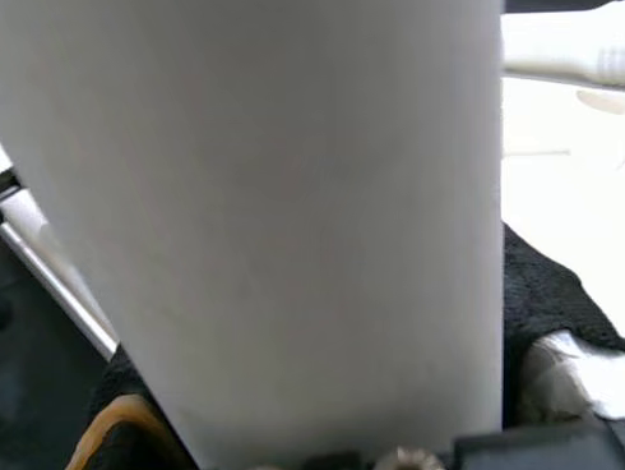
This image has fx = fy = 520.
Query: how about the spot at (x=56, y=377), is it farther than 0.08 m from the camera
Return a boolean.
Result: true
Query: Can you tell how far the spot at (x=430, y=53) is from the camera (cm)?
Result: about 4.7 cm
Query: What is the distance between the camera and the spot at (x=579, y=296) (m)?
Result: about 0.068 m
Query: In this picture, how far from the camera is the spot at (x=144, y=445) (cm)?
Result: about 6.6 cm
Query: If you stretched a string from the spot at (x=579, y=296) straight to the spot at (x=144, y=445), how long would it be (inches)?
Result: about 2.3 in
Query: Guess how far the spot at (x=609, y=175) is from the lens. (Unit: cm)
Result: about 28.5 cm
